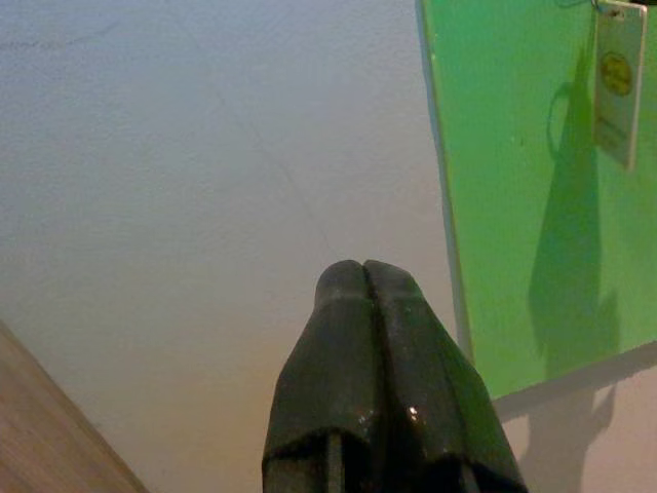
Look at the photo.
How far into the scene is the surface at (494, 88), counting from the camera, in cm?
Looks like 24.9 cm.
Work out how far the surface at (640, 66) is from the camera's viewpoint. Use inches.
Depth: 8.8 in.
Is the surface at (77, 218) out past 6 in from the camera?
yes
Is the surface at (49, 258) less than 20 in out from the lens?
yes
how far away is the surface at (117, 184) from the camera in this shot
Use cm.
Roughly 23.8 cm from the viewpoint.
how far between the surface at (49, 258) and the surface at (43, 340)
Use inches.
Around 2.4 in, point to point.
